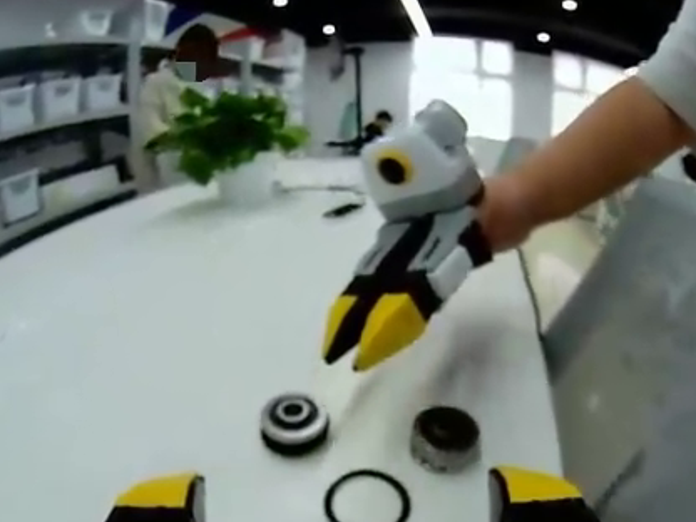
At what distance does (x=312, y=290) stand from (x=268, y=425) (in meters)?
0.217

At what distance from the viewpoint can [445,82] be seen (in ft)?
14.780

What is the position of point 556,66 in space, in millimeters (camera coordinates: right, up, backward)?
(2936, 2931, -3920)

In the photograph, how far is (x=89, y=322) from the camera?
0.328m

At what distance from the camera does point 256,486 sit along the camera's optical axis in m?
0.162

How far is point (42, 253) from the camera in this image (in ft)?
2.039

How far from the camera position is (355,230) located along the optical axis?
2.020 ft

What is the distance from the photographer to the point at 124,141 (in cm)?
237.0

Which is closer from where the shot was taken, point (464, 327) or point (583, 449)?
point (583, 449)

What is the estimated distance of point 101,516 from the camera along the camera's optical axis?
0.124 m

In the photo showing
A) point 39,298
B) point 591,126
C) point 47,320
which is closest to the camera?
point 591,126

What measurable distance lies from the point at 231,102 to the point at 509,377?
77.6 centimetres

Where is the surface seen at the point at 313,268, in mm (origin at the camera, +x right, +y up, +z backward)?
(-44, -9, -454)

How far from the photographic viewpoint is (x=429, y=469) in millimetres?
174

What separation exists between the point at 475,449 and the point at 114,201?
2.773 m

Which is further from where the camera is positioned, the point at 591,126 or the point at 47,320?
the point at 47,320

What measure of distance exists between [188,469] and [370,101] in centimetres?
531.5

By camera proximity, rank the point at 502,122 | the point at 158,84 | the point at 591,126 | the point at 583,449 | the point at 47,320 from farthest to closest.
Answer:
the point at 502,122
the point at 158,84
the point at 47,320
the point at 591,126
the point at 583,449

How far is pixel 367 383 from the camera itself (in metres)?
0.247

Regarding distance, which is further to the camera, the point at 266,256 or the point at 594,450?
the point at 266,256

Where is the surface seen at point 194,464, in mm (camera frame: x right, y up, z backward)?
(-92, -118, -172)

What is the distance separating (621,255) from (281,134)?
71.5cm

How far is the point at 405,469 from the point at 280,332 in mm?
175
